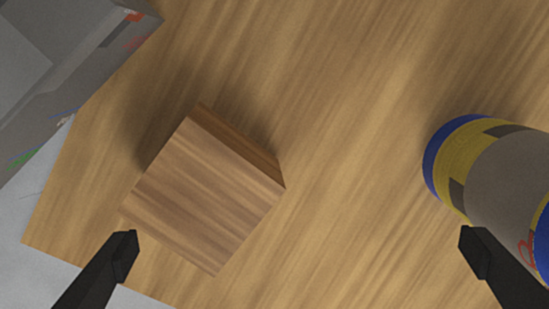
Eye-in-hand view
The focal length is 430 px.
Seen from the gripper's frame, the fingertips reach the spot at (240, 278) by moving 0.029 m to the left, 0.091 m down and 0.091 m forward.
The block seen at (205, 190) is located 0.063 m from the end effector's fingertips.
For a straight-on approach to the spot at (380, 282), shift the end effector 0.057 m to the right and 0.098 m down.
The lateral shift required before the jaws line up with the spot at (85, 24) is 0.071 m to the left.
